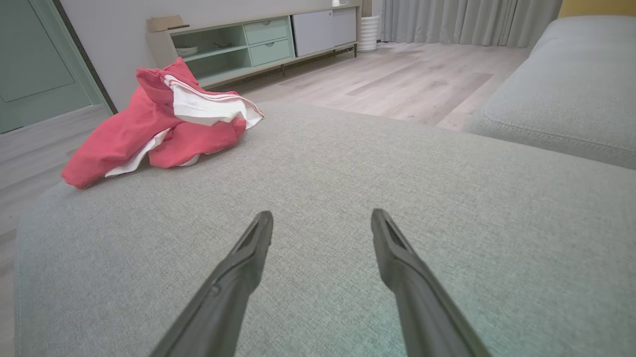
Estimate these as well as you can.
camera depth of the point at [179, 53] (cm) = 161.6
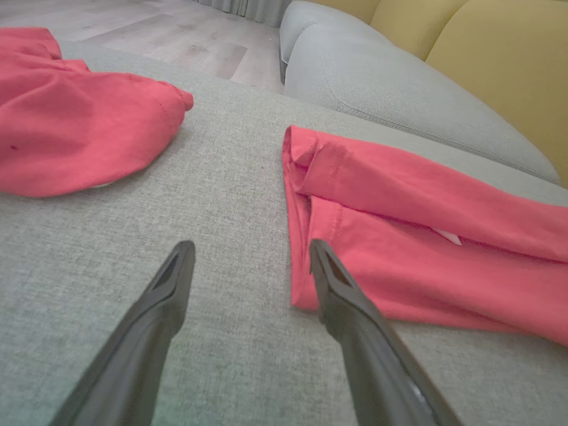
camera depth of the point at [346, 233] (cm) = 15.1
